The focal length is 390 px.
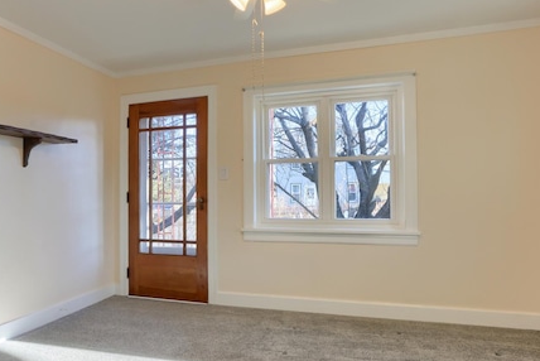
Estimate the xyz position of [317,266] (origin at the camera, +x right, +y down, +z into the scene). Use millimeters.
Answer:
(407, 775, 3503)

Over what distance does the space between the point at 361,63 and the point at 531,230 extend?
1.86 meters

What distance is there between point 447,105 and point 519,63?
1.85 feet

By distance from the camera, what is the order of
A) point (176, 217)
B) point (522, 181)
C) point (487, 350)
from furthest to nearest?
point (176, 217), point (522, 181), point (487, 350)

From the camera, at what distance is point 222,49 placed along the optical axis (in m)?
3.51

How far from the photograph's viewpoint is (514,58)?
3273 millimetres

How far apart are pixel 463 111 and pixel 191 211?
2509 millimetres

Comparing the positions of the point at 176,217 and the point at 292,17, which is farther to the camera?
the point at 176,217

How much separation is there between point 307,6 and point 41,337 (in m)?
3.08

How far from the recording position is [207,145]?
12.3 feet

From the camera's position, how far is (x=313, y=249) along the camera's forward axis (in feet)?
11.5

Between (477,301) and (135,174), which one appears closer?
(477,301)

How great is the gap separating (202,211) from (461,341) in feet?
7.66

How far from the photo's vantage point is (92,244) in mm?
3644

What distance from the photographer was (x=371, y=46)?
348 centimetres

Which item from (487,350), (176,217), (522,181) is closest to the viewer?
(487,350)

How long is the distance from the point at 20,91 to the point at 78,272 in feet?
5.49

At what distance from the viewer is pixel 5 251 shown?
2.66 m

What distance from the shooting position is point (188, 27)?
3.00m

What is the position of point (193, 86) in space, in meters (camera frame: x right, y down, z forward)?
(-0.77, -0.93, 3.80)

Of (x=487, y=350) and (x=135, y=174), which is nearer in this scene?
(x=487, y=350)

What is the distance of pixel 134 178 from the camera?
3931 millimetres

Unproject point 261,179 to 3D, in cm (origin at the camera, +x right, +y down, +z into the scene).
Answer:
(-9, 0, 370)
